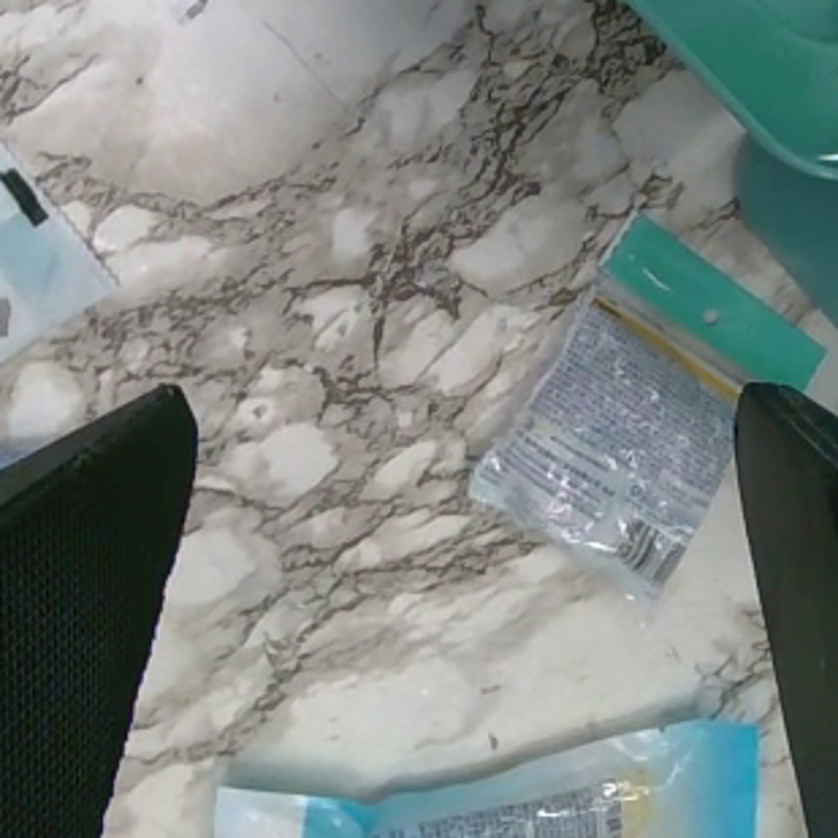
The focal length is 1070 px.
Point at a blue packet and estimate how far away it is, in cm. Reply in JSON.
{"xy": [625, 825], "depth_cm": 33.4}
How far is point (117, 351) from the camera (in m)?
0.29
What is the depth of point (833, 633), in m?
0.11
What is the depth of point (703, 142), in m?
0.31
